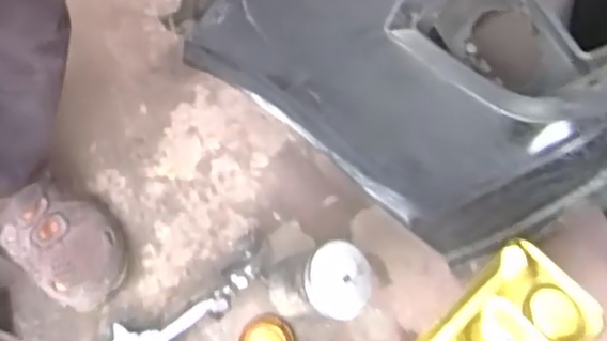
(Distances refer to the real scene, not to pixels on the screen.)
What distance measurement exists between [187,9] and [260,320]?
1.418ft

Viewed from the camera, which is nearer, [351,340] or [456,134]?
[456,134]

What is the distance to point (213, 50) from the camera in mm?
943

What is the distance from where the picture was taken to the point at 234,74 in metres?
0.929

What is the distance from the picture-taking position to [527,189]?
2.655ft

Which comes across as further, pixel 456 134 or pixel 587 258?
pixel 587 258

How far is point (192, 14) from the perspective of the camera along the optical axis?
1019 mm

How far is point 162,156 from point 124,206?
0.086m

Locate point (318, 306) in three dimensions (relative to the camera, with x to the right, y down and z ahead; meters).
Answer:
(0.015, 0.136, 0.781)

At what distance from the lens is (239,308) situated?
907 mm

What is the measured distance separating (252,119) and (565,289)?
1.553 feet

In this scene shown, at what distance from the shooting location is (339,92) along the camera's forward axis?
2.758 ft

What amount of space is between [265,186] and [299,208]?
5.4 centimetres

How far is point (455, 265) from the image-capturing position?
0.943m

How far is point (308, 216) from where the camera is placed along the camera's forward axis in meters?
0.968

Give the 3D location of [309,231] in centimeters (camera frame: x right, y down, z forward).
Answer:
(0.6, 7.5, 95.7)

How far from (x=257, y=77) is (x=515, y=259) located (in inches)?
14.67

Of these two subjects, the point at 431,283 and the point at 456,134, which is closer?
the point at 456,134

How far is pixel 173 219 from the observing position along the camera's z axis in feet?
3.131

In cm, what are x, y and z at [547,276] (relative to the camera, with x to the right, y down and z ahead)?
(22.1, 9.4, 70.3)

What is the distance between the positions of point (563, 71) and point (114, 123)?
1.888ft
